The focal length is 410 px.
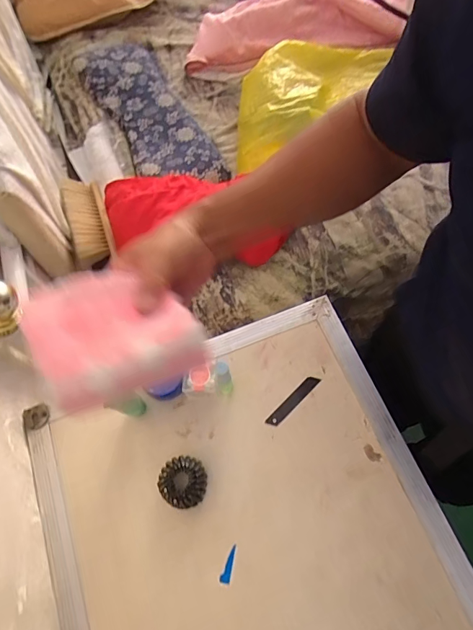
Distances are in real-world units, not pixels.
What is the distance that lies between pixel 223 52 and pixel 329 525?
109.5 centimetres

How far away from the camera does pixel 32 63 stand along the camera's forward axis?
1024mm

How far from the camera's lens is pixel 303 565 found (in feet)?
1.71

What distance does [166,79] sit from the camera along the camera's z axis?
3.561 feet

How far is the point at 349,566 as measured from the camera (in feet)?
1.70

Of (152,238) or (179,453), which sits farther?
(179,453)

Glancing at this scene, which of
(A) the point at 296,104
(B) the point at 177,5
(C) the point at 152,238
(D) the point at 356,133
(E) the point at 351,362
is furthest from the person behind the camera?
(B) the point at 177,5

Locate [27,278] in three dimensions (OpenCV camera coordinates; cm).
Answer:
(-36.2, -6.3, 70.4)

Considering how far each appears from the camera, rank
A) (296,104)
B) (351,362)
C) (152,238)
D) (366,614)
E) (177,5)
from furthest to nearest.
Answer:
(177,5), (296,104), (351,362), (366,614), (152,238)

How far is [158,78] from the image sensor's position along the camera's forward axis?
103.5 centimetres

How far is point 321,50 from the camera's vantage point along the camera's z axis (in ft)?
3.16

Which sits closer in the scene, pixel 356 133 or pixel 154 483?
pixel 356 133

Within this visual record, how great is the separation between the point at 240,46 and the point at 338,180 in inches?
32.04

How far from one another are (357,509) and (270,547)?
12.7cm

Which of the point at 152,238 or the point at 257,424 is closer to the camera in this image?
the point at 152,238

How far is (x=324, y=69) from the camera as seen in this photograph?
0.96 metres

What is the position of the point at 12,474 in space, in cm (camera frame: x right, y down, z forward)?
(-29.2, 20.8, 52.9)

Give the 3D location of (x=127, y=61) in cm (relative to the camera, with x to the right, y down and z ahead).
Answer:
(-27.4, -64.0, 102.4)

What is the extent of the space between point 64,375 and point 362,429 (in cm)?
43.6

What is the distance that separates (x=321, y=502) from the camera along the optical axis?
21.50 inches

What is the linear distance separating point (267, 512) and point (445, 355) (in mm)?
312

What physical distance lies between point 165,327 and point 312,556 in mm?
389

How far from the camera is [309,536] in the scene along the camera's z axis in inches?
20.96
